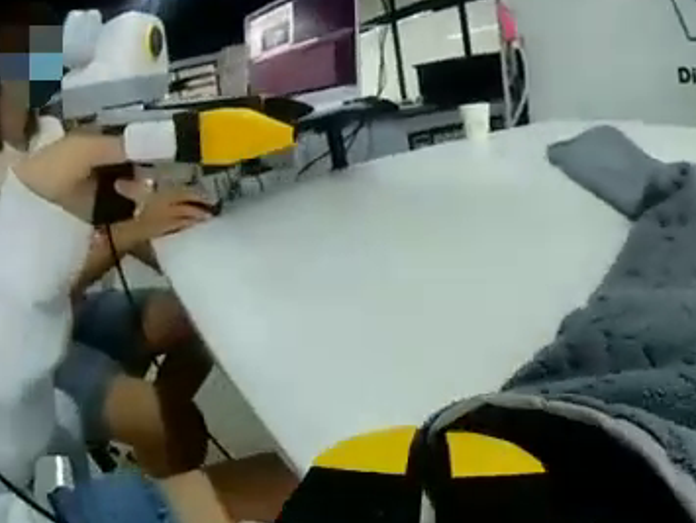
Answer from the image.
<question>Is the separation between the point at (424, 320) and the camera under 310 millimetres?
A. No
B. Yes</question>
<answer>B</answer>
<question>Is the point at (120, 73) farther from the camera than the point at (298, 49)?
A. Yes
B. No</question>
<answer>B</answer>
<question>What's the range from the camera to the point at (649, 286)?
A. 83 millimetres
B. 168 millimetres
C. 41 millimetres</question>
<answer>B</answer>
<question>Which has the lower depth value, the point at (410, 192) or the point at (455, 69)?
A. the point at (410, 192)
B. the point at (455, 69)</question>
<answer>A</answer>
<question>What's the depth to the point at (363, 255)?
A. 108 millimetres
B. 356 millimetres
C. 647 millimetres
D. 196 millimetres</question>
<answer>B</answer>
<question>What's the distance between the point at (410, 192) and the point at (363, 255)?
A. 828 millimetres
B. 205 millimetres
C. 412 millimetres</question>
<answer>B</answer>
